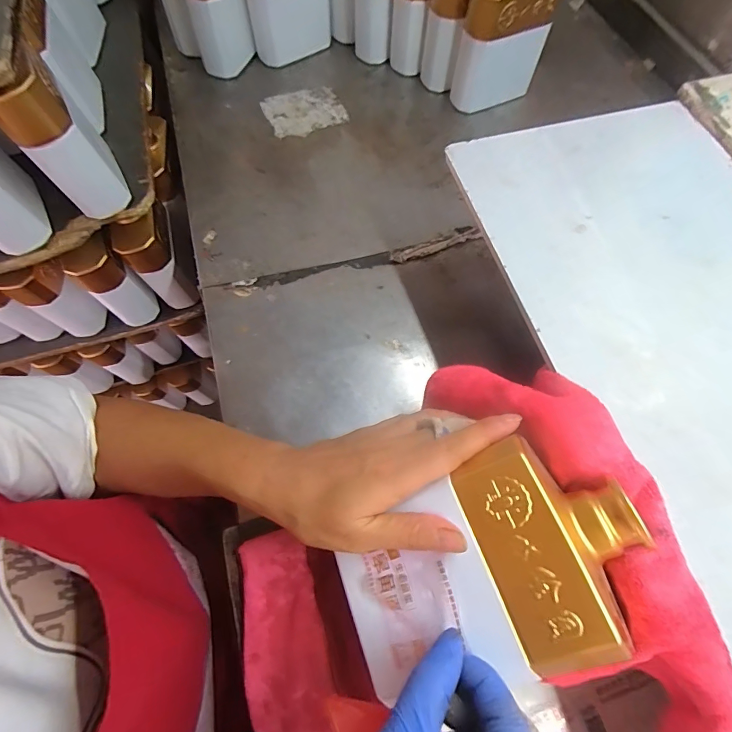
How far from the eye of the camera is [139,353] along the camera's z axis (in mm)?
706

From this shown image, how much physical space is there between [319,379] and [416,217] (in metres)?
0.233

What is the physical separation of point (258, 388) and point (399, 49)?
50.4 centimetres

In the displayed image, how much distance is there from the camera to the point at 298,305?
1.409 ft

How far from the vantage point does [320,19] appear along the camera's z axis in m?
0.550

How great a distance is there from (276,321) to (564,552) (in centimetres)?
32.4

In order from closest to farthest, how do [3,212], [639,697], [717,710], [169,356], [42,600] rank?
[717,710] < [42,600] < [639,697] < [3,212] < [169,356]

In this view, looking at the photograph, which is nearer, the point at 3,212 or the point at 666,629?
the point at 666,629

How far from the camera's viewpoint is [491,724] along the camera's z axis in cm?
17.1

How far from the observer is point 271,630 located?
0.265 m

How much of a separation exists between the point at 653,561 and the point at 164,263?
22.17 inches

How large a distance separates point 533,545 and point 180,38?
0.740 m

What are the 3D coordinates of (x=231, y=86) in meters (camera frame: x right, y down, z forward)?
(-0.188, -0.390, 0.559)

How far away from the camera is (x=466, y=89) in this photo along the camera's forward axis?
513 millimetres

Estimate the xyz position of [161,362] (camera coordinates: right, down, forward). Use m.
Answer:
(-0.385, -0.007, 0.754)

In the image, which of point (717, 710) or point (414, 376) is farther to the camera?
point (414, 376)

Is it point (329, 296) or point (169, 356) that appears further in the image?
point (169, 356)

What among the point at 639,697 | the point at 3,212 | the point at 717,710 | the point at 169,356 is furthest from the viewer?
the point at 169,356

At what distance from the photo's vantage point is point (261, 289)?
435 mm

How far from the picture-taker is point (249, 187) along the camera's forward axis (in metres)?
0.495

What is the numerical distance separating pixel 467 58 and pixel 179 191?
0.410m

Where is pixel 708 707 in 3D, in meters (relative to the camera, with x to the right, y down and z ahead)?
(0.168, 0.168, 0.197)

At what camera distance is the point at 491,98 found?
0.532 m
